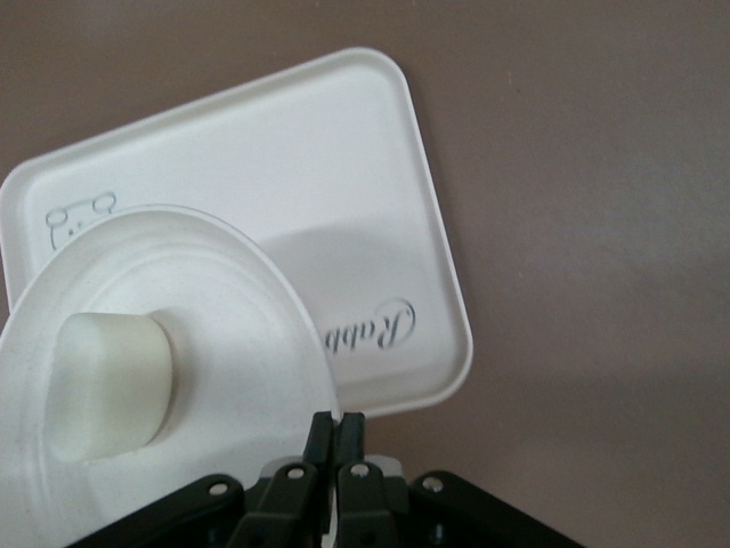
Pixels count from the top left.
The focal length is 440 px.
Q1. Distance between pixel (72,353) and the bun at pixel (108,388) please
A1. 2.0 centimetres

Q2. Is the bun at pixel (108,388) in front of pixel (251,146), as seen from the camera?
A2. yes

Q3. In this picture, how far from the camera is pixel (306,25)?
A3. 29.0 centimetres

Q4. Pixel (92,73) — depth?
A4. 32.0 centimetres

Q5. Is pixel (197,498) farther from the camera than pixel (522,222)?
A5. no

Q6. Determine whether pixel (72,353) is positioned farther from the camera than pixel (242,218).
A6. no

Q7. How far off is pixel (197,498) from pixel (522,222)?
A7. 21.6 centimetres

